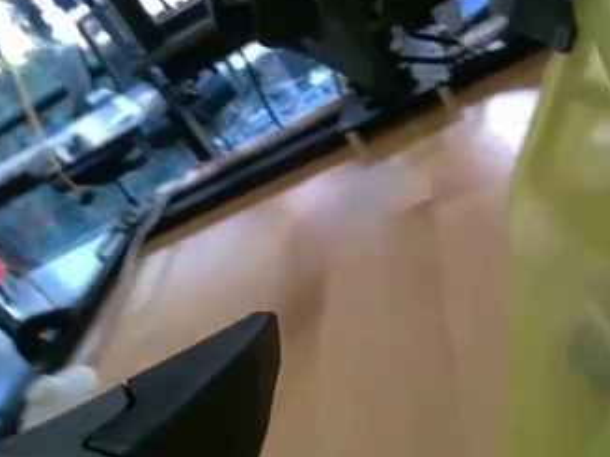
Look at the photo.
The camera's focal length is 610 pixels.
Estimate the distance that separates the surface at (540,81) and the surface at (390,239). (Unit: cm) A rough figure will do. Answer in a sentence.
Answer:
The actual distance between the surface at (540,81) and the surface at (390,239) is close to 24 cm.
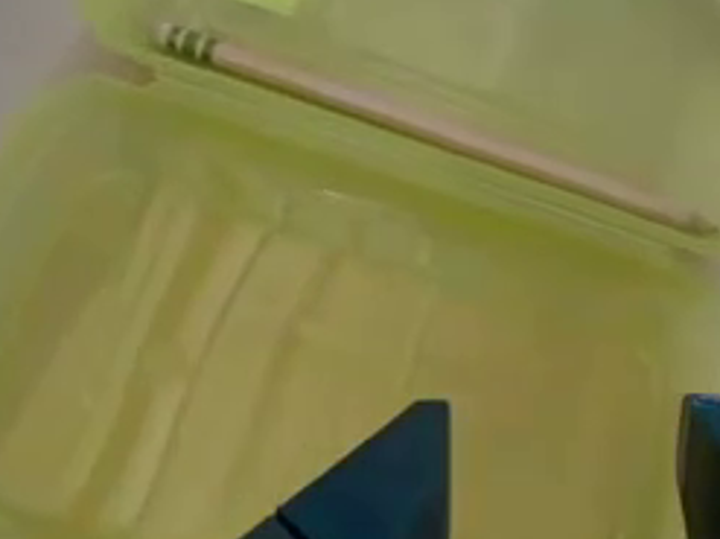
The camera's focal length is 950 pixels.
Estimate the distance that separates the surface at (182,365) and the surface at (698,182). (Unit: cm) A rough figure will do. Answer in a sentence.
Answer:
The actual distance between the surface at (182,365) and the surface at (698,182) is close to 17 cm.
